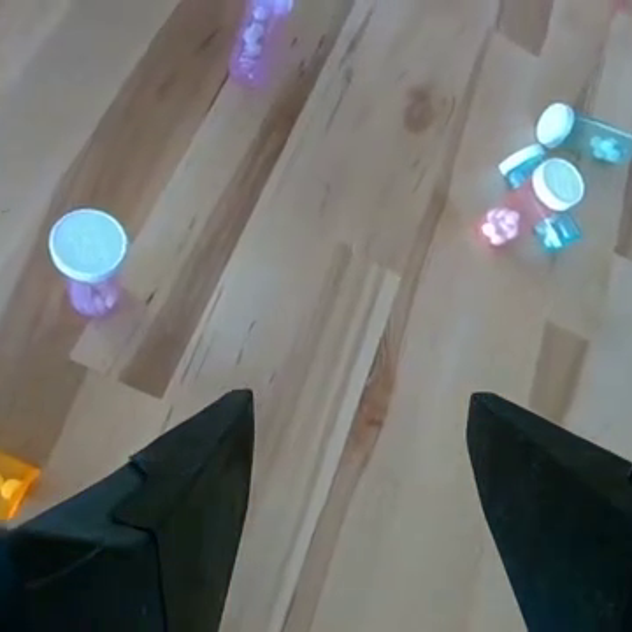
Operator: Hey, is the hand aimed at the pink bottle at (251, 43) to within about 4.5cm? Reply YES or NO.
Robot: NO
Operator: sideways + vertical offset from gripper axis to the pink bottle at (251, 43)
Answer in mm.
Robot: 49mm to the left, then 94mm up
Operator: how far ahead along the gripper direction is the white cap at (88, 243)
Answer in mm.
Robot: 103mm
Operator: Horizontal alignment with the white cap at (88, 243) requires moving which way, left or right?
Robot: Left
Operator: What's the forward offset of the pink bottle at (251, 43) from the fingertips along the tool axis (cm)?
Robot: 25.7cm
